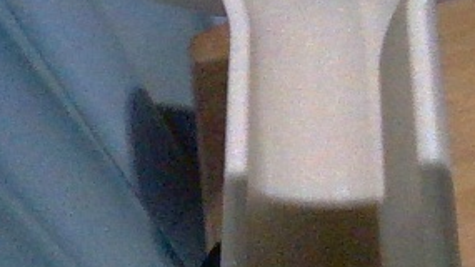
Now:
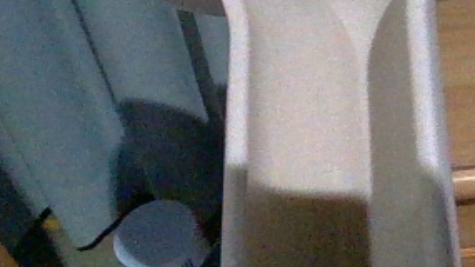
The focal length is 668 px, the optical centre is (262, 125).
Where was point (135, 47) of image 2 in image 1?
[70, 200]
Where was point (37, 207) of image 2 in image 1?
out of view
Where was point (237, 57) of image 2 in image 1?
moved
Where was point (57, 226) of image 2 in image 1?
out of view
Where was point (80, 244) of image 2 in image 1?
out of view
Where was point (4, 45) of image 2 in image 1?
out of view
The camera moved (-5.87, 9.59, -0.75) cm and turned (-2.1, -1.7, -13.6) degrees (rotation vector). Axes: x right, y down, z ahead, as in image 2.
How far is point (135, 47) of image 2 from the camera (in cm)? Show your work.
In image 1: (70, 200)
Lens distortion: small
Corrected for the turn = (70, 200) rotated by (2.1, 1.7, 13.6) degrees = (82, 131)
Disparity in y = 131 − 47 = 84 px
Pixels from centre = 131 − 125 = 6 px
Depth = (focal length × move down − pixels from centre × move ahead) ÷ disparity = (668 × 9.59 − 6 × (-0.75)) ÷ 84 = (6406.12 − (-4.5)) ÷ 84 = 6410.62 ÷ 84 = 76.3 cm
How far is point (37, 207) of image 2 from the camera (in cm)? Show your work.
In image 1: out of view, so can't triangulate
Depth by eye ≈ 104.0 cm
